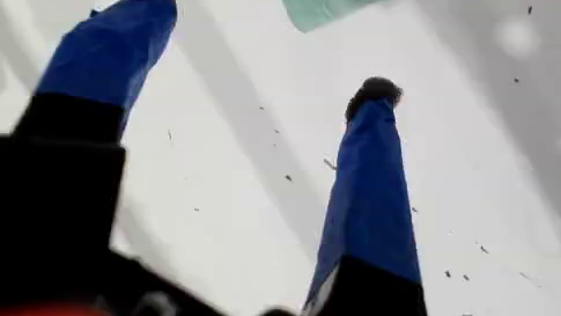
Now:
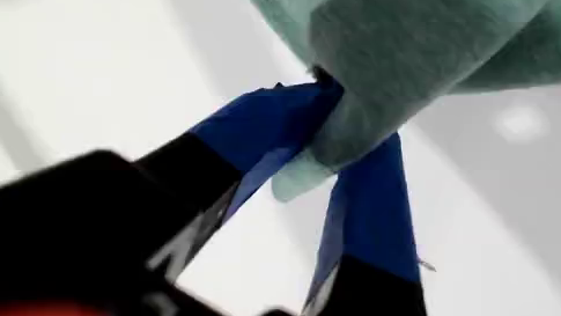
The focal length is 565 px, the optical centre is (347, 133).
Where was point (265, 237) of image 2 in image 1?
[238, 167]
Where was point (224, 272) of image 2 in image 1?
[217, 210]
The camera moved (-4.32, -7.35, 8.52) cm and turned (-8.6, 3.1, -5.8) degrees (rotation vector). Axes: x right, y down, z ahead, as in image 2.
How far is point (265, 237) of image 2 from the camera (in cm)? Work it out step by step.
In image 1: (238, 167)
Lens distortion: small
Corrected for the turn = (238, 167) rotated by (8.6, -3.1, 5.8) degrees = (207, 69)
Parallax in y = 69 − 237 = -168 px
Pixels from centre = 69 − 133 = -64 px
Depth = (focal length × move down − pixels from centre × move ahead) / parallax = (565 × (-7.35) − (-64) × 8.52) / (-168) = (-4152.75 − (-545.28)) / (-168) = -3607.47 / (-168) = 21.5 cm
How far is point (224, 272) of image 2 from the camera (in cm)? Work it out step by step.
In image 1: (217, 210)
Lens distortion: small
Corrected for the turn = (217, 210) rotated by (8.6, -3.1, 5.8) degrees = (183, 110)
Parallax in y = 110 − 272 = -162 px
Pixels from centre = 110 − 133 = -23 px
Depth = (focal length × move down − pixels from centre × move ahead) / parallax = (565 × (-7.35) − (-23) × 8.52) / (-162) = (-4152.75 − (-195.96)) / (-162) = -3956.79 / (-162) = 24.4 cm
